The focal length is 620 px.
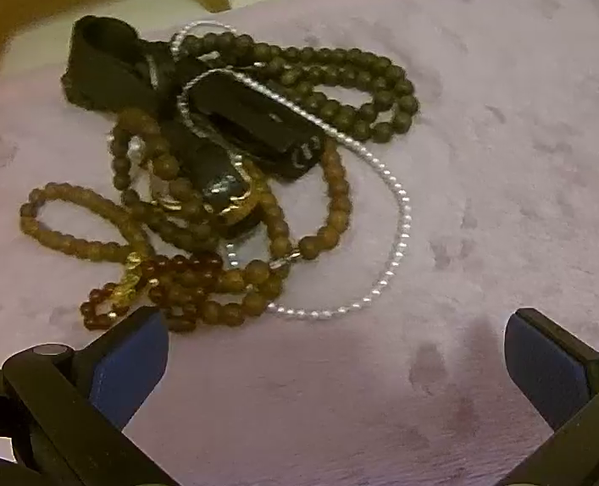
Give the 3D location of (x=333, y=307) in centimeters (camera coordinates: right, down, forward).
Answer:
(1.1, 2.1, 20.6)

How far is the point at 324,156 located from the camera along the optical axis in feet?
0.791

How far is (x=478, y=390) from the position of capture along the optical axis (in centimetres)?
17.6

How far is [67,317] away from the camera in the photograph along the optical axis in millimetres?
235

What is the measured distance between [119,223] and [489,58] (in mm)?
170

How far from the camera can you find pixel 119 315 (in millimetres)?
224

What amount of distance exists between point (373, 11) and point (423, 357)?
184 mm

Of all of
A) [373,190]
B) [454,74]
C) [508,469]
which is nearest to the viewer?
[508,469]

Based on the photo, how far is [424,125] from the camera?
241 millimetres

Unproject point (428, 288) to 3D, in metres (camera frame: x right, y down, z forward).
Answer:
(0.041, 0.015, 0.200)

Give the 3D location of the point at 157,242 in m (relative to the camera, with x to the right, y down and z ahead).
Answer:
(-0.057, 0.001, 0.247)

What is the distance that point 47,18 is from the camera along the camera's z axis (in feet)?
1.337

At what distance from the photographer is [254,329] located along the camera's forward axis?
0.209m

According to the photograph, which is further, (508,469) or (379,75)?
(379,75)

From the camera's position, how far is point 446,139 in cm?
23.3

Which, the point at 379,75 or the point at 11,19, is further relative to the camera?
the point at 11,19

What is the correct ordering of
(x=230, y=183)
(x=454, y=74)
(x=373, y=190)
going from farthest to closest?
1. (x=454, y=74)
2. (x=373, y=190)
3. (x=230, y=183)

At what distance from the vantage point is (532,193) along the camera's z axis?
8.19 inches

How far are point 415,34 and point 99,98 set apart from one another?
0.151 meters

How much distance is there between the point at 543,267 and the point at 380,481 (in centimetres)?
8.4

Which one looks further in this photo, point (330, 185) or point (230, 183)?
point (330, 185)

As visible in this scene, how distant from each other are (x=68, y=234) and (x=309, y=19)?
0.159 meters

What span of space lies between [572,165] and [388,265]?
0.076 m
